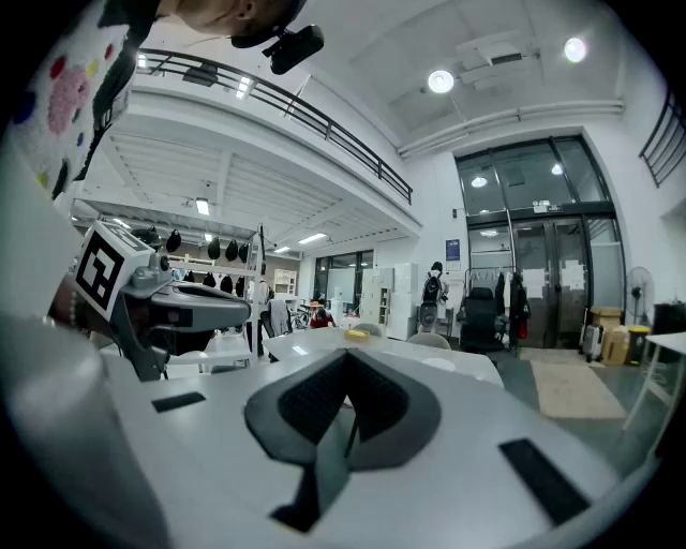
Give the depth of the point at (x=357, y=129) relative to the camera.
262.9 cm.
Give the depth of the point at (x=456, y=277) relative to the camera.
284.8 cm.
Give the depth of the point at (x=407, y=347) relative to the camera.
87.0 cm.
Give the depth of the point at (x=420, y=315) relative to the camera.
254.9 cm.
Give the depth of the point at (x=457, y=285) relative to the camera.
281.7 cm.
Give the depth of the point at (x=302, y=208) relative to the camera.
305.2 cm.
